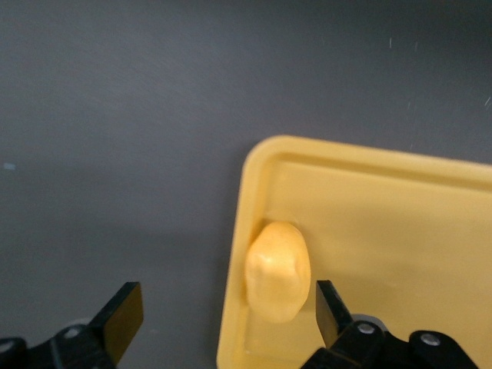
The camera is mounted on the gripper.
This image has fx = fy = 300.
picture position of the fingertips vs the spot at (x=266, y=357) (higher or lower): Higher.
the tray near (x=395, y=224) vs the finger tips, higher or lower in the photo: Higher.
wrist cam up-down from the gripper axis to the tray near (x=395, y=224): Up by 1.3 cm.
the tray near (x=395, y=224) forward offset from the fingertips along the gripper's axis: 13.8 cm.
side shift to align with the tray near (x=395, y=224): Right by 15.9 cm.
